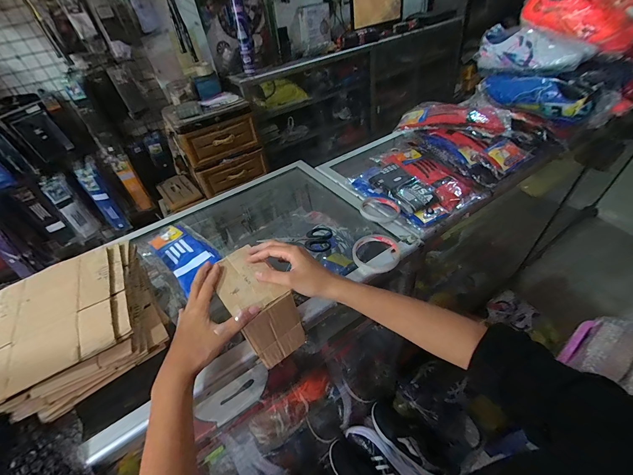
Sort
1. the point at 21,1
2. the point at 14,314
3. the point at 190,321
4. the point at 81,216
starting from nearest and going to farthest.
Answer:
the point at 190,321, the point at 14,314, the point at 21,1, the point at 81,216

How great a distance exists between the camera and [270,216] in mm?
2181

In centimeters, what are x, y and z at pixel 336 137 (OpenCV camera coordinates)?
(15.1, -77.9, 221.5)

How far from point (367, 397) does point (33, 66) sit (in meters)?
2.110

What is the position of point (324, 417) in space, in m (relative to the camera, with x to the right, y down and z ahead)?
(0.027, 0.624, 0.989)

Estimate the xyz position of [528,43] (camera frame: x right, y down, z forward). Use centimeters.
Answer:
(52.9, -48.6, 71.3)

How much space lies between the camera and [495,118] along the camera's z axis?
2.192 feet

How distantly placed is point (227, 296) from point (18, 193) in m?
1.751

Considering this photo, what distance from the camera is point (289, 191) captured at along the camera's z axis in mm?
2018

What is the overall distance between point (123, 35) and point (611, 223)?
9.837ft

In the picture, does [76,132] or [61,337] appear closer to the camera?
[61,337]

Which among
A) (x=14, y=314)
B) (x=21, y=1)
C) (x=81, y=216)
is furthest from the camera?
(x=81, y=216)

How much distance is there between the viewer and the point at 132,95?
61.04 inches

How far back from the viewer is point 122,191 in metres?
1.713

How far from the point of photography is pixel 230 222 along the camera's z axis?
2003 millimetres

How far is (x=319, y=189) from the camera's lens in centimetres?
72.2

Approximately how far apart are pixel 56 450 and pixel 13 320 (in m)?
0.192

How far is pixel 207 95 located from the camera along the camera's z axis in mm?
1657

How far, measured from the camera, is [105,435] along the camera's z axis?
0.373 m

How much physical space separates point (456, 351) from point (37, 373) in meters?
0.523

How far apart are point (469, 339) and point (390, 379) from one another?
746mm

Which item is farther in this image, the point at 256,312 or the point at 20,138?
the point at 20,138

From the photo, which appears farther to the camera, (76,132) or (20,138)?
(76,132)
